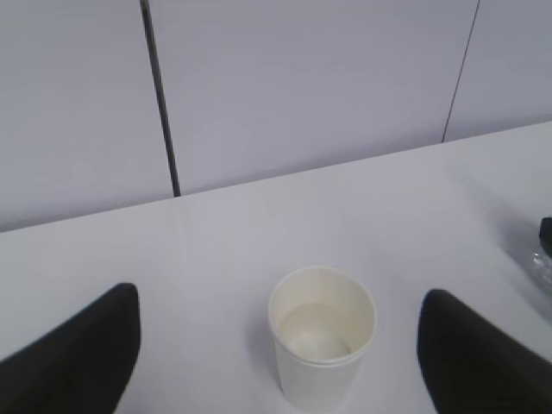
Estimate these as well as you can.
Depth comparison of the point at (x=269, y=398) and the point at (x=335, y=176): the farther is the point at (x=335, y=176).
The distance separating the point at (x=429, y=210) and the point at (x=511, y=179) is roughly 12.9 cm.
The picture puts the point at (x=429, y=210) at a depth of 47.0 cm.
